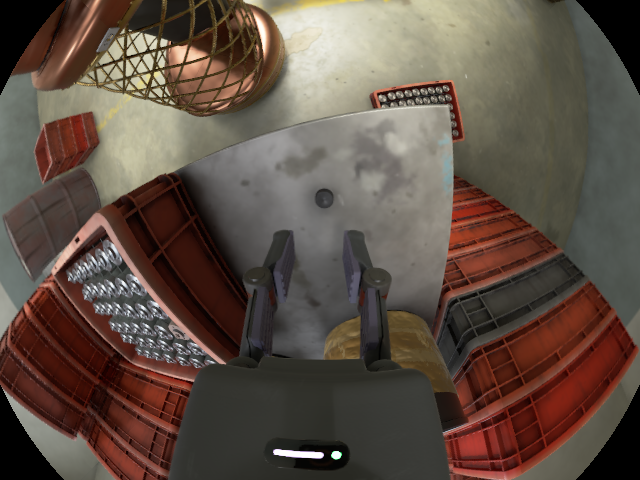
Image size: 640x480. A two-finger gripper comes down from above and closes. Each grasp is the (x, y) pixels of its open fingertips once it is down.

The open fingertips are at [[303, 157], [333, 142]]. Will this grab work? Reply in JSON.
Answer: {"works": false, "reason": "misses"}

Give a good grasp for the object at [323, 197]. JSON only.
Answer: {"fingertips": [[304, 196], [343, 197]]}

